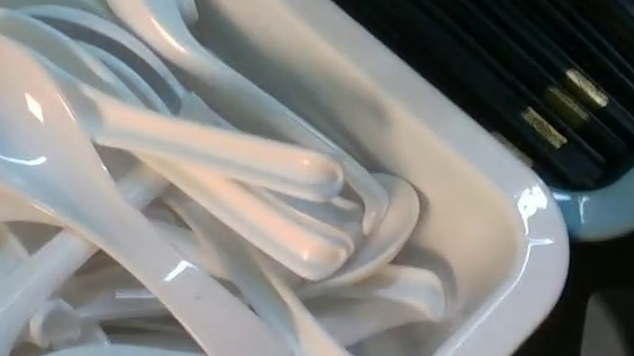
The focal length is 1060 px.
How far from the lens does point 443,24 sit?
0.443 metres

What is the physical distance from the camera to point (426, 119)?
0.333 metres

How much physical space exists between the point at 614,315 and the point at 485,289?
0.224 meters

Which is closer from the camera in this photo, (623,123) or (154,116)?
(154,116)

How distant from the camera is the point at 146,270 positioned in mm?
322

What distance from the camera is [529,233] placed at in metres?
0.314

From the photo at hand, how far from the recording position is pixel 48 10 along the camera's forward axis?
358 millimetres

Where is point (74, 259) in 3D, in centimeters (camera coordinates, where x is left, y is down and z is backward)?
(7.4, 2.5, -32.7)

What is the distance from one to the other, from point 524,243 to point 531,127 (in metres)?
0.113

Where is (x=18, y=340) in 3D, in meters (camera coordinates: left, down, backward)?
(0.088, 0.048, -0.317)

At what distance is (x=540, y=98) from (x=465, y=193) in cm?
10.9

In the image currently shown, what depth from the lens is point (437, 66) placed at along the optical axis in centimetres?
43.5

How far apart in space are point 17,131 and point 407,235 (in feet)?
0.414

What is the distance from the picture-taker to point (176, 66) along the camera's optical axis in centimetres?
37.1

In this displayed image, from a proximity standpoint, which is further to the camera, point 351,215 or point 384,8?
point 384,8

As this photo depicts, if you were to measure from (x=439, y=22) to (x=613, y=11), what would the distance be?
0.230 ft

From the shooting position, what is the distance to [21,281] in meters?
0.322

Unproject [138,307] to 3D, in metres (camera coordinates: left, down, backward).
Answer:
(0.054, 0.039, -0.326)

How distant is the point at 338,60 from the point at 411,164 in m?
0.041

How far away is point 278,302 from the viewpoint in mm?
325
